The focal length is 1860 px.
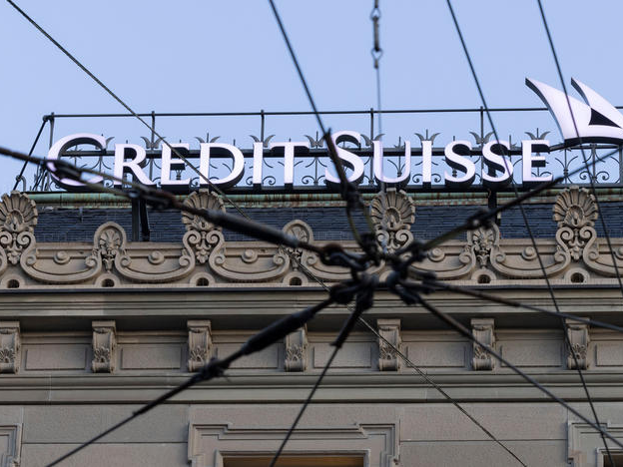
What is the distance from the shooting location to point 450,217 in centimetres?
3029

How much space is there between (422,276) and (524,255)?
894cm

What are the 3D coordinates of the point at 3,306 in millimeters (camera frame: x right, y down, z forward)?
(-4108, 979, 24739)

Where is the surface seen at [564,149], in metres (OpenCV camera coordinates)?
(4.35, -1.45, 31.93)

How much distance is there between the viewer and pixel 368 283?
15.7 m

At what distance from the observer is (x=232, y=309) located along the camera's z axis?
2448 centimetres

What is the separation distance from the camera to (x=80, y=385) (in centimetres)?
2452

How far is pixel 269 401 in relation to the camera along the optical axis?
24280mm

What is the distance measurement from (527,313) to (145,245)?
5.26m

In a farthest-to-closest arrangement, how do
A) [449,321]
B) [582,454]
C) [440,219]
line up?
[440,219] > [582,454] > [449,321]

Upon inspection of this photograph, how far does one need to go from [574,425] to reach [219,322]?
485cm

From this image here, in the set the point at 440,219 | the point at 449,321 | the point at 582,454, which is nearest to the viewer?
the point at 449,321

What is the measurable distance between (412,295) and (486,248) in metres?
9.09

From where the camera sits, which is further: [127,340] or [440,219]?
[440,219]

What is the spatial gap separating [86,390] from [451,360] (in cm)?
484

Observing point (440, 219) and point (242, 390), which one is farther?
point (440, 219)

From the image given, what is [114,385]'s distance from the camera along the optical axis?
24.5m

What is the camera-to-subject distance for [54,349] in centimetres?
2487

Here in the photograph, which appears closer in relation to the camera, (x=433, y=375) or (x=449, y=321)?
(x=449, y=321)

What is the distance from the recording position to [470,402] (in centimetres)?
2410

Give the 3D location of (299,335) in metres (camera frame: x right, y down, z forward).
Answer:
(-0.16, 1.35, 24.47)

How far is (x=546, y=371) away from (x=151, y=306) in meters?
5.28

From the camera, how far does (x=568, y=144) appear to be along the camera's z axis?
31.2 m
